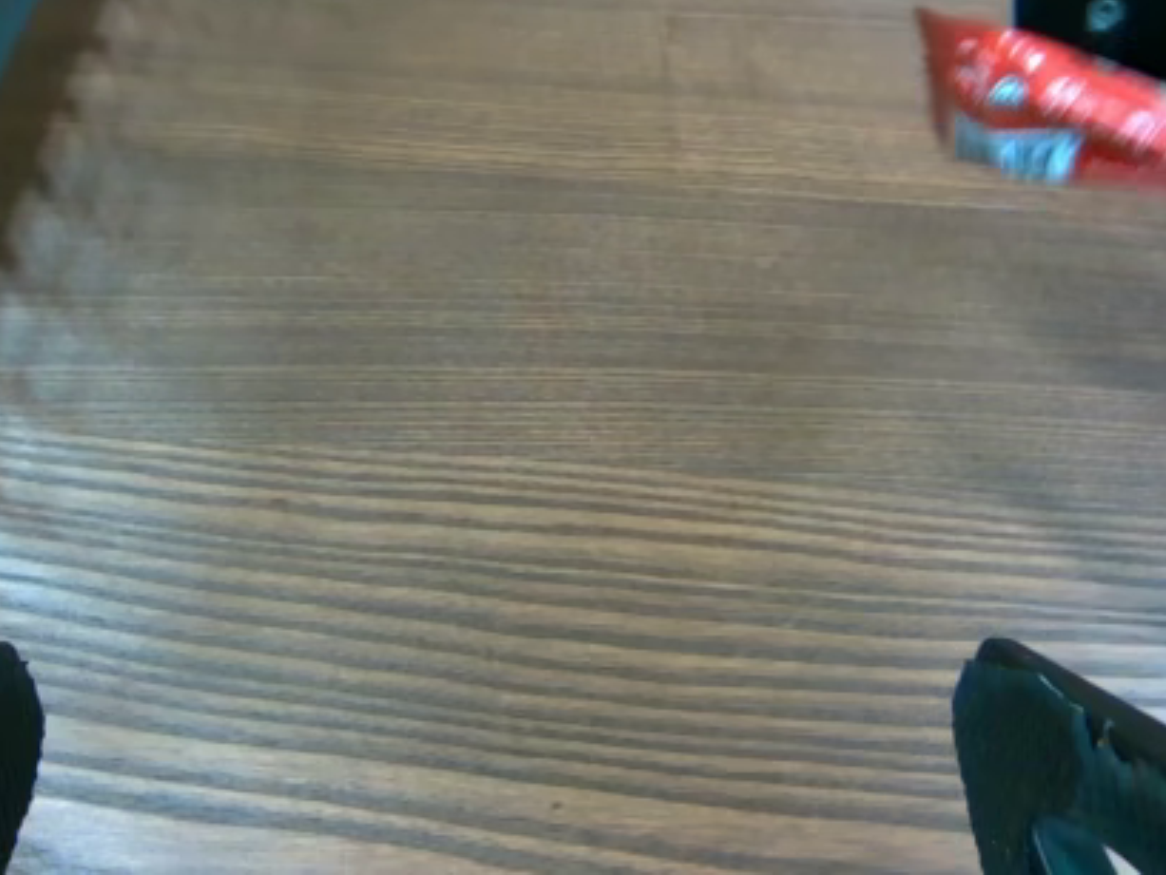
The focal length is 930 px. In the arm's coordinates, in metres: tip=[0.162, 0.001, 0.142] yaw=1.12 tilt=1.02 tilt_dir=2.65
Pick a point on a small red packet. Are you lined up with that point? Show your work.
Small red packet: at (1047, 115)
Going straight down, the gripper lands at: (454, 836)
Error right in the image ≈ 0.103 m
Error up in the image ≈ 0.106 m
Image right, in the arm's axes = (cos(yaw), sin(yaw)) = (cos(1.12), sin(1.12)) = (0.436, 0.900)
Image up, in the arm's axes = (-sin(yaw), cos(yaw)) = (-0.900, 0.436)
Move = error right · image right + error up · image up = 0.103 · (0.436, 0.900) + 0.106 · (-0.900, 0.436) = (-0.050, 0.139) m
Goal = tip + move = (0.162, 0.001) + (-0.050, 0.139) = (0.112, 0.140) m
Length of the move = √((-0.050)² + 0.139²) = 0.148 m
Lined up (within 0.02 m)? 0.148 ≥ 0.02, so no
